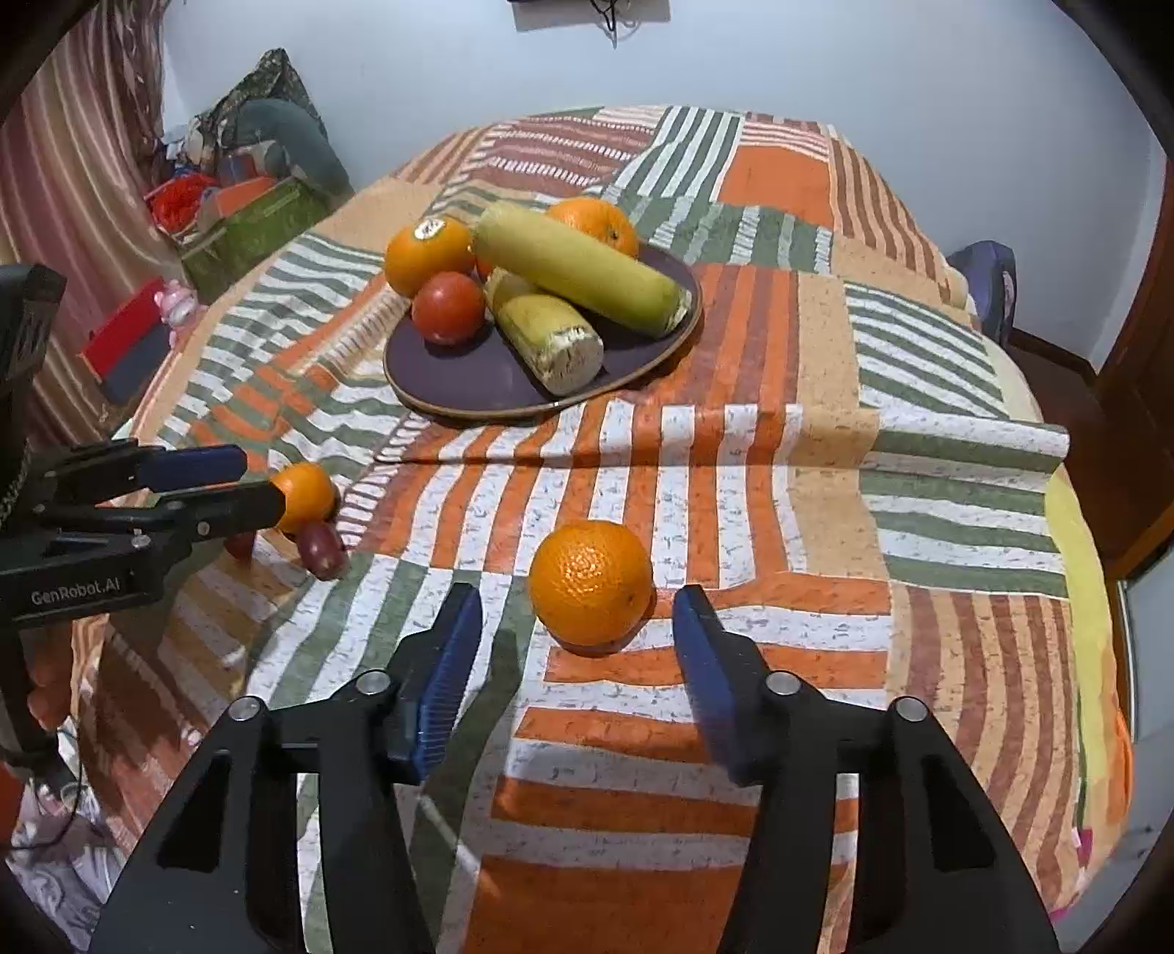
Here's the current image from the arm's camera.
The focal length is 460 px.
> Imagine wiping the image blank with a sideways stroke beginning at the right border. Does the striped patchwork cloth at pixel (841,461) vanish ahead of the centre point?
yes
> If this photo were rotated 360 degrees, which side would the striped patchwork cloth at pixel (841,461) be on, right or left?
right
